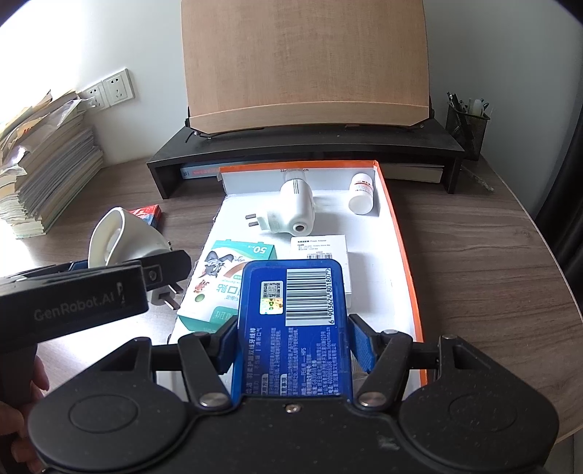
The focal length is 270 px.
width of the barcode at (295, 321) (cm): 2.3
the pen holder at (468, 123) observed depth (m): 0.390
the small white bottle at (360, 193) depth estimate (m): 0.323
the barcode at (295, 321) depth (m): 0.121
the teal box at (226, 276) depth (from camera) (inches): 10.0
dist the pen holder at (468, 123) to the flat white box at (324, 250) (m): 0.402
